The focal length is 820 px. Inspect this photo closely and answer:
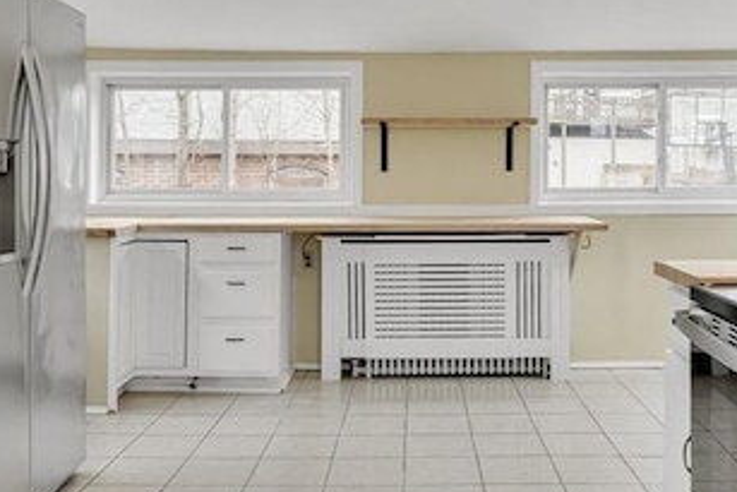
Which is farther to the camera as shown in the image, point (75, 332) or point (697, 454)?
point (75, 332)

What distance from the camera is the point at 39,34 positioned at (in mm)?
2804

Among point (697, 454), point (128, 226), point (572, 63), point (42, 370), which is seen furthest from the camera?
point (572, 63)

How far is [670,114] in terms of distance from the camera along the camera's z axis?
520 centimetres

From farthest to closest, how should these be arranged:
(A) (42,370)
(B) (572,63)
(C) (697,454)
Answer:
(B) (572,63)
(A) (42,370)
(C) (697,454)

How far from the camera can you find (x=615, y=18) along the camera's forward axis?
465 cm

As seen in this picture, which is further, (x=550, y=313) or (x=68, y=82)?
(x=550, y=313)

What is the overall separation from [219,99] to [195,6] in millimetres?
825

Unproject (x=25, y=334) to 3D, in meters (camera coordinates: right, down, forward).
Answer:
(-1.12, 0.28, 2.76)

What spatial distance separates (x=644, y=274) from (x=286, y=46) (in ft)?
8.67

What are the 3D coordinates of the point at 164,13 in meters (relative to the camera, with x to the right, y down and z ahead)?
(-1.17, -1.34, 4.68)

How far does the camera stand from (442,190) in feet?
16.9

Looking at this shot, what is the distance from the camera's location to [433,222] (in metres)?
4.78

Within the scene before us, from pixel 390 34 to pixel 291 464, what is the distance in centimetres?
259

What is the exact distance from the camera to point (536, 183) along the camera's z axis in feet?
16.9

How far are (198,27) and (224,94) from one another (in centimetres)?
56

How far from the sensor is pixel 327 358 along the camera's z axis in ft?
16.2

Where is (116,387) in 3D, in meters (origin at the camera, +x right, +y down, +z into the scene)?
(-1.29, 0.72, 4.33)

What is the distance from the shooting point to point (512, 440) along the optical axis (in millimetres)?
3778

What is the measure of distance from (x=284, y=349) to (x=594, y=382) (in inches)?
71.3

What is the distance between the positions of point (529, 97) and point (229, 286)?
7.13 feet

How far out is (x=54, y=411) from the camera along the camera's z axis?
3025 mm

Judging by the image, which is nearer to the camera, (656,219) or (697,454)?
(697,454)
